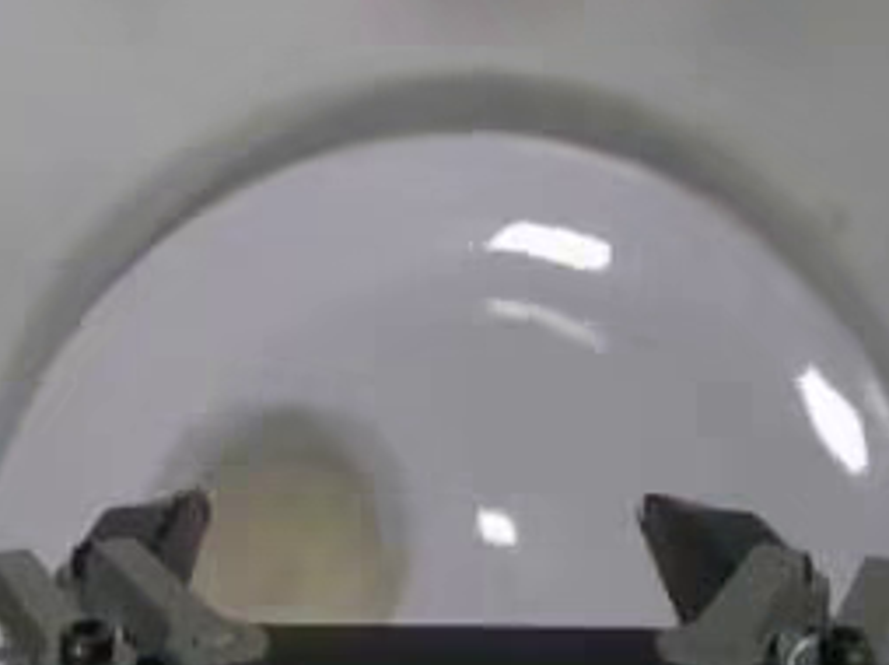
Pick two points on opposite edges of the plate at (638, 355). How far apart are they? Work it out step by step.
Physical size ≈ 26.9 cm
Edges: (42, 371), (878, 382)
Apparent size = √((878 − 42)² + (382 − 371)²) = 836 px
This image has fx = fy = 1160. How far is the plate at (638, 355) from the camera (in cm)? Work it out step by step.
Distance from the camera = focal length × physical size / apparent size = 1160 × 26.9 / 836 = 37.3 cm
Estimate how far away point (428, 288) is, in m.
0.38
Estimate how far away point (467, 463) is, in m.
0.39
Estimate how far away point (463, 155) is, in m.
0.37
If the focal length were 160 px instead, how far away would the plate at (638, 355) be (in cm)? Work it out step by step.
Distance from the camera = focal length × physical size / apparent size = 160 × 26.9 / 836 = 5.1 cm
